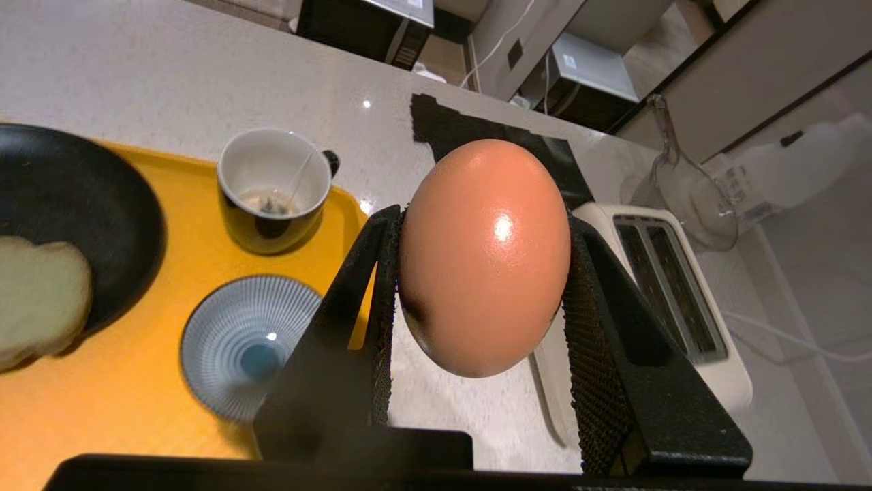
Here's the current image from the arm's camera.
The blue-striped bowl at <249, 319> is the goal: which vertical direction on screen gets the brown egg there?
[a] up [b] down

b

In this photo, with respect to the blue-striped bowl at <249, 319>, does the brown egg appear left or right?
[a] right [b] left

a

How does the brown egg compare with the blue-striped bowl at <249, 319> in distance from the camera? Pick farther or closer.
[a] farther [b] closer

b

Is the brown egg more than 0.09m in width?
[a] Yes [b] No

b

